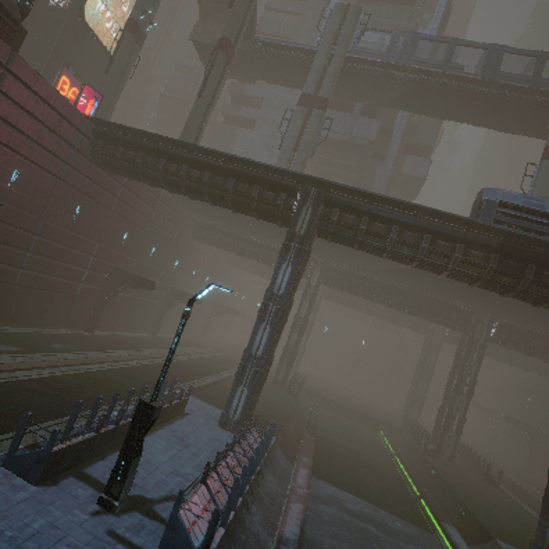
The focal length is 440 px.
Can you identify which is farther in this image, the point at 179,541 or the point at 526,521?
the point at 526,521

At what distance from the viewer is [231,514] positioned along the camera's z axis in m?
12.7

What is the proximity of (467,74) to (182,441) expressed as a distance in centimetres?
3277

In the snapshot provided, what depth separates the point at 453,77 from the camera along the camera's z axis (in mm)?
34342

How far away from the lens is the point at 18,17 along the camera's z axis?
16.7 m

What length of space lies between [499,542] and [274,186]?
18245mm

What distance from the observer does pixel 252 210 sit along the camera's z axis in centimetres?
2232

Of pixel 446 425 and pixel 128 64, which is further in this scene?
pixel 446 425

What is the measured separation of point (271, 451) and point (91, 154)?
1797 centimetres

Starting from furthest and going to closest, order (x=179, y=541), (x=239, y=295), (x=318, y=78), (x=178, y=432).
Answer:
1. (x=239, y=295)
2. (x=318, y=78)
3. (x=178, y=432)
4. (x=179, y=541)

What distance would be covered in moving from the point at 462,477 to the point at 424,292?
13.7m

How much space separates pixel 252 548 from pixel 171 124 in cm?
5736

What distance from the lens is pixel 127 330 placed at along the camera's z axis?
121 feet

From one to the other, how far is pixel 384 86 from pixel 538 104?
1063cm

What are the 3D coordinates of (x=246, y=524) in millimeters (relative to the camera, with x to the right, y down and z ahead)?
(-965, 7388, 14053)

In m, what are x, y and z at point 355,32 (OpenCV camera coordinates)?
(6.03, -18.70, 33.93)

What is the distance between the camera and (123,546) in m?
9.20

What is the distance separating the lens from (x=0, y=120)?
56.3 ft

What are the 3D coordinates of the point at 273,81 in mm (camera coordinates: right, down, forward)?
(-283, -18254, 40738)

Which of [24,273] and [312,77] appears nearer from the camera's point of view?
[24,273]

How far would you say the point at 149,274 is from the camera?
3697cm

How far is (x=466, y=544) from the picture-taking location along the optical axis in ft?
68.7

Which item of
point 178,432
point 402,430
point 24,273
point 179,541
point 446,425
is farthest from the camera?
point 402,430
